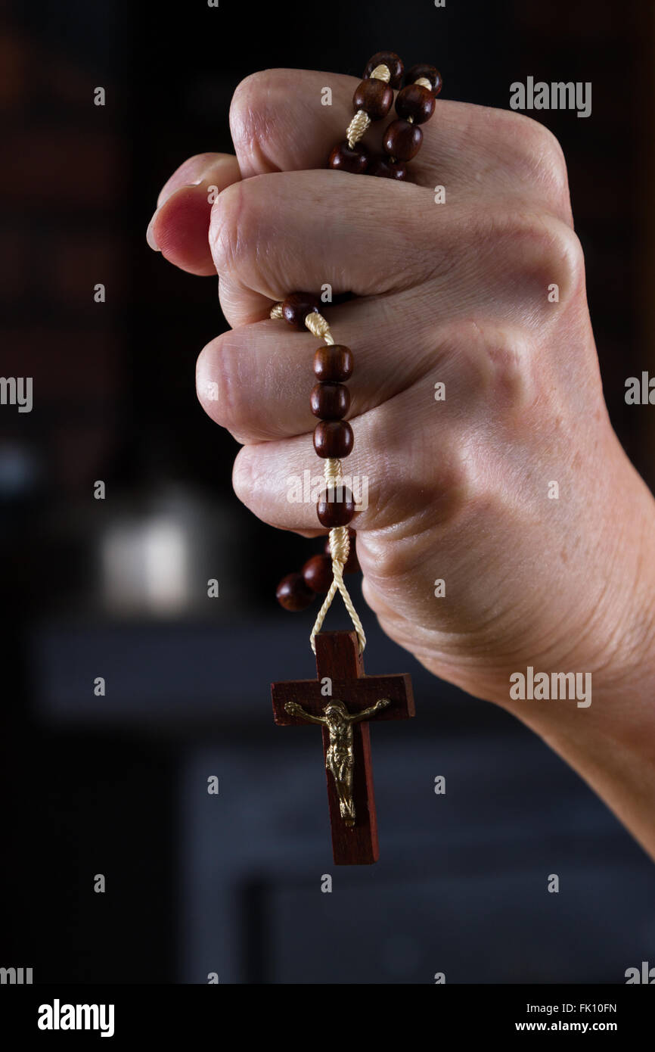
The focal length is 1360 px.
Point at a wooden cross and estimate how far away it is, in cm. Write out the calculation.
Pixel: (355, 704)
Edges: (336, 633), (358, 863)
Span in the image = sqrt((358 - 336)^2 + (863 - 633)^2) = 231 px
True span: about 4.0 cm
Distance = focal length * true span / span in the image = 1360 * 4.0 / 231 = 23.5 cm
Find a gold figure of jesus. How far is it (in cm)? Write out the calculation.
Pixel: (339, 746)
Edges: (333, 698), (349, 825)
Span in the image = sqrt((349 - 333)^2 + (825 - 698)^2) = 128 px
True span: about 2.2 cm
Distance = focal length * true span / span in the image = 1360 * 2.2 / 128 = 23.4 cm
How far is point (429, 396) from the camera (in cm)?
21.8
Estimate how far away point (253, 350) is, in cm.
21.9
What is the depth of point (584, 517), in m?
0.245
